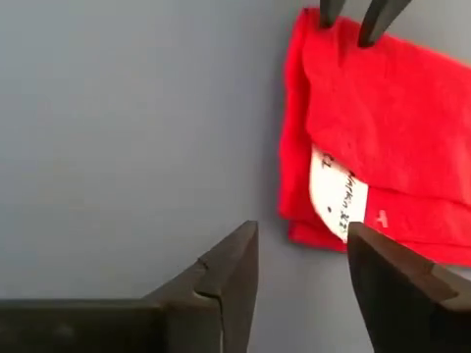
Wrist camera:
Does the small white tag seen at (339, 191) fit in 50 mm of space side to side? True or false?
true
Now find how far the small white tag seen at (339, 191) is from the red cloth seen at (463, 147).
Roughly 81 mm.
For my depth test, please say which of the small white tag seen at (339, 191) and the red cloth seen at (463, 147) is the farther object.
The red cloth.
